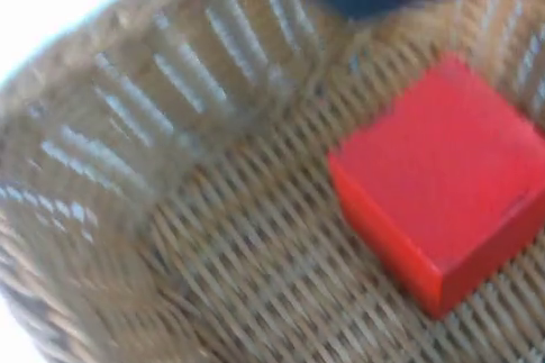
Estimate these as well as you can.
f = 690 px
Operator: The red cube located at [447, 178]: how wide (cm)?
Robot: 6.5 centimeters
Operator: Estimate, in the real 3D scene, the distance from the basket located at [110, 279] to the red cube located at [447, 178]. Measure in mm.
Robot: 115 millimeters
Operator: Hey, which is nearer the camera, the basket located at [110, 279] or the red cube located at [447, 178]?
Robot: the red cube
